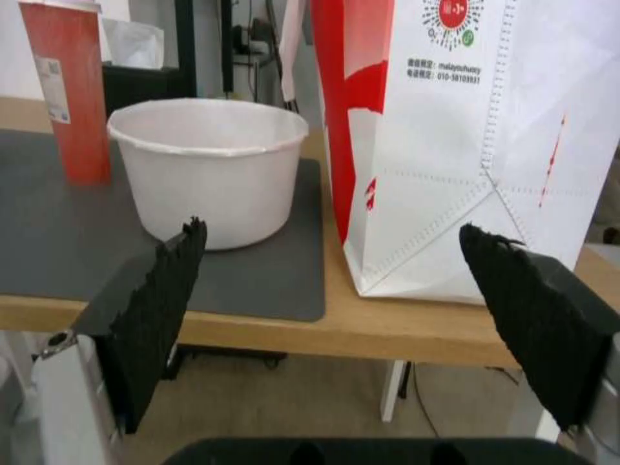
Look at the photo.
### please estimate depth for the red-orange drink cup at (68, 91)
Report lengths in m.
0.401m.

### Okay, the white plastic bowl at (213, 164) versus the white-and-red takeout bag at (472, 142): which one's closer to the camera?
The white-and-red takeout bag.

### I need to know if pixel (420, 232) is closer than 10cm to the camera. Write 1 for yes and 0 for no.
0

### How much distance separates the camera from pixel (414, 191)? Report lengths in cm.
26.8cm.

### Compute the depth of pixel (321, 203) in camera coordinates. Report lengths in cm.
47.6cm.

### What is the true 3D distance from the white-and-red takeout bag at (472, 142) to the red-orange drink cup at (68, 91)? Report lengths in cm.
47.4cm.

